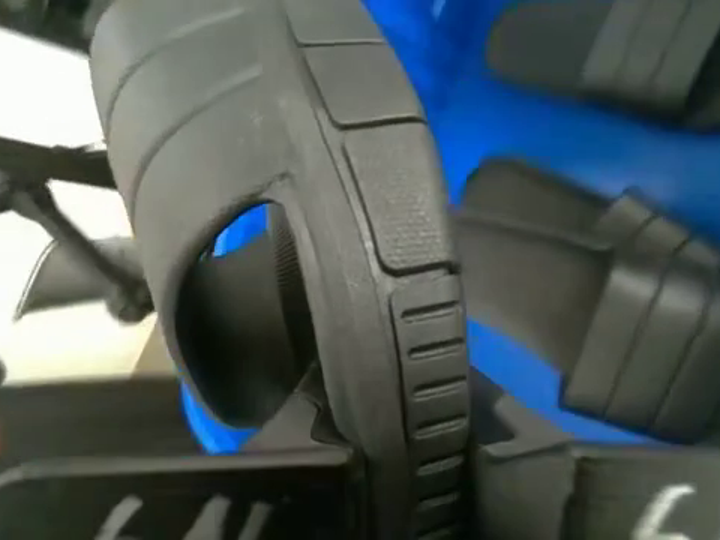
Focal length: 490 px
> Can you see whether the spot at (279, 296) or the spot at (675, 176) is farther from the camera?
the spot at (675, 176)
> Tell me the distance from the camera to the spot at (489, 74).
18.6 in
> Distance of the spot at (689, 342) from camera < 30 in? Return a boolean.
true
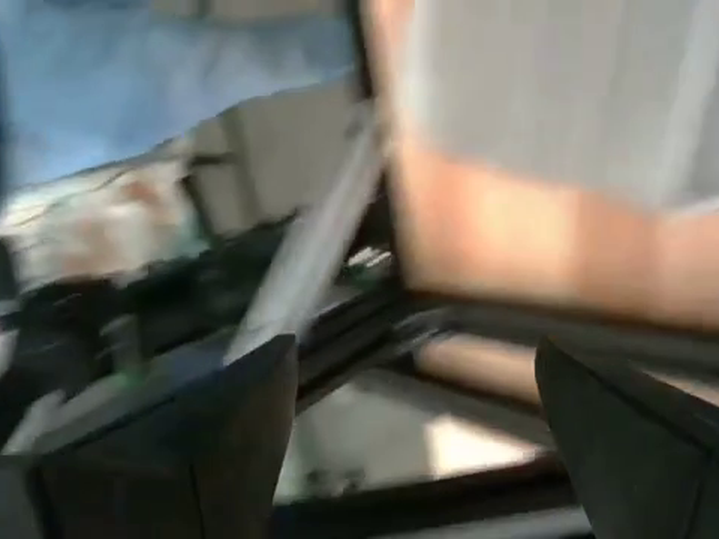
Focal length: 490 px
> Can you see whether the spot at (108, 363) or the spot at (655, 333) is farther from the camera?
the spot at (108, 363)
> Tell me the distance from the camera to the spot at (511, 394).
10.0 in
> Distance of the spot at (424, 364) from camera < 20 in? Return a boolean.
true
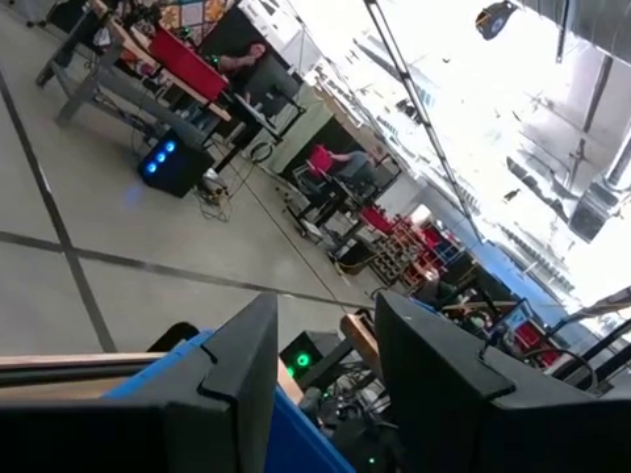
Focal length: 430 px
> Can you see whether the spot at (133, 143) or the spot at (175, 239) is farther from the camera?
the spot at (133, 143)
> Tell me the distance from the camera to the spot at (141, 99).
127.5 in
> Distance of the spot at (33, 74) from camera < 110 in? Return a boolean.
false
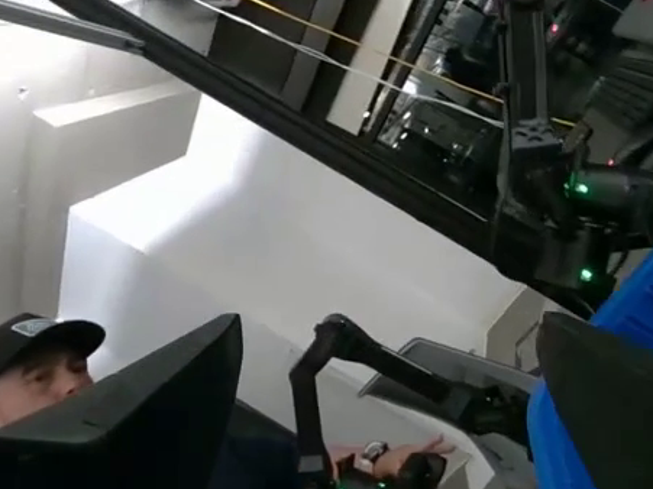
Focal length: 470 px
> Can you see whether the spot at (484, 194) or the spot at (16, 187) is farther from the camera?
the spot at (484, 194)
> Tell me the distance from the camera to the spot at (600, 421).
3.2 in
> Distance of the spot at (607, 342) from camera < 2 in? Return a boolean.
false
